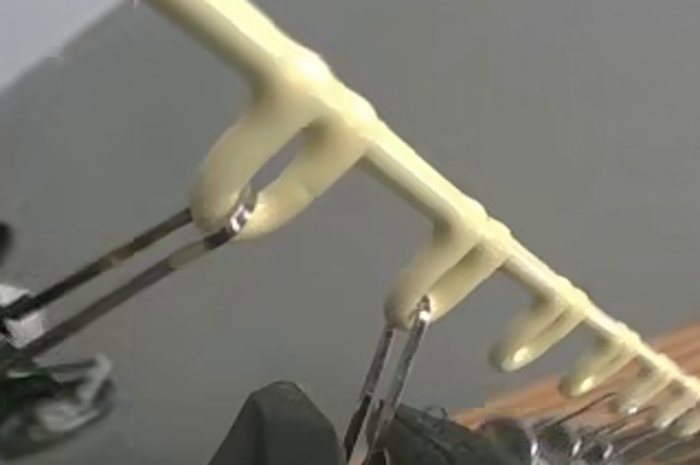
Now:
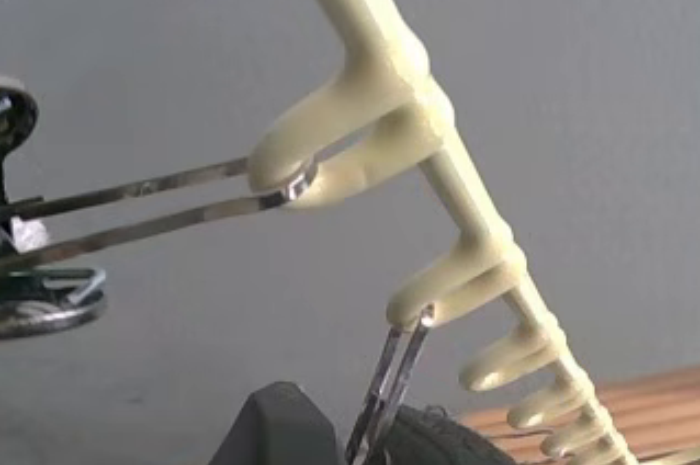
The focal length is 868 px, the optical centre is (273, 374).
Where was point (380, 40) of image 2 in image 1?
moved
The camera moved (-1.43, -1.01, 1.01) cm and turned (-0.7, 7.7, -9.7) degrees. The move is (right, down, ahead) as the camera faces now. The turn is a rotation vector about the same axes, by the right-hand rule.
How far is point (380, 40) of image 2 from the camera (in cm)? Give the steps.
In image 1: it moved, so can't triangulate
Estimated depth ≈ 7.5 cm
